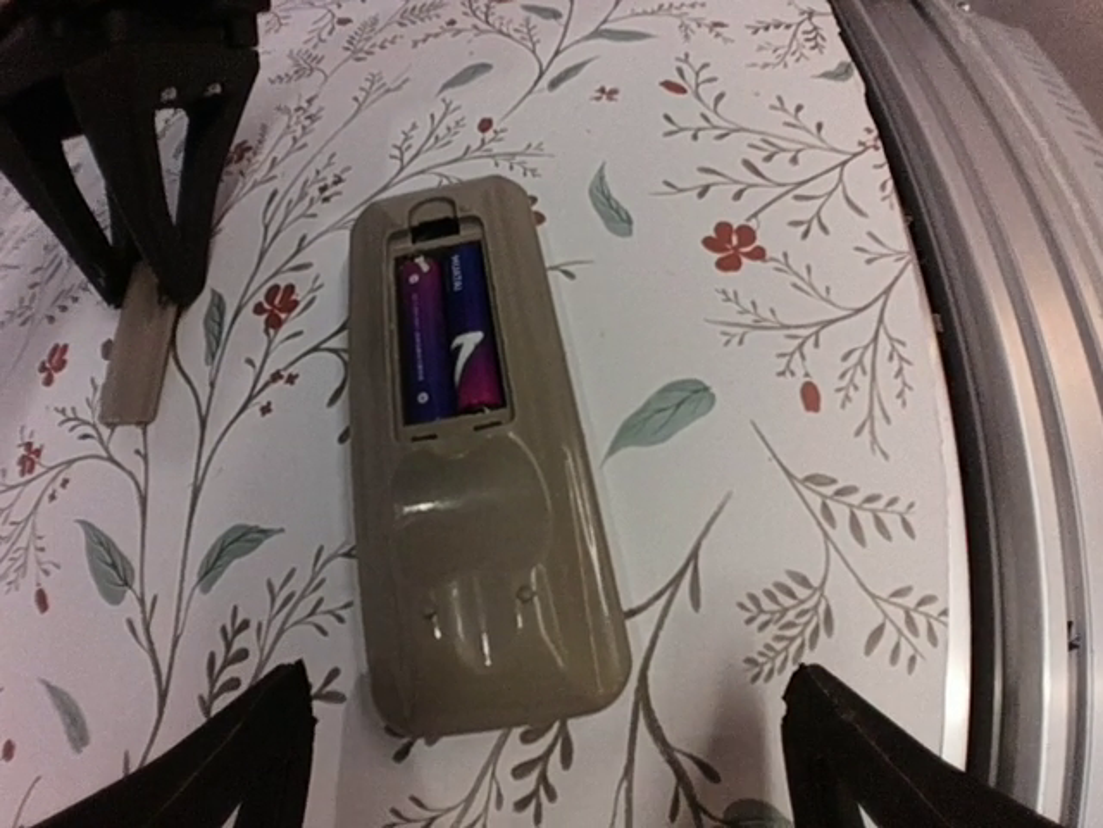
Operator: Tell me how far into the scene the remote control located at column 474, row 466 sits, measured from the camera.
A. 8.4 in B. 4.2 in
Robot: B. 4.2 in
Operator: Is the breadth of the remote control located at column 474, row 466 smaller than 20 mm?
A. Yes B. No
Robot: B. No
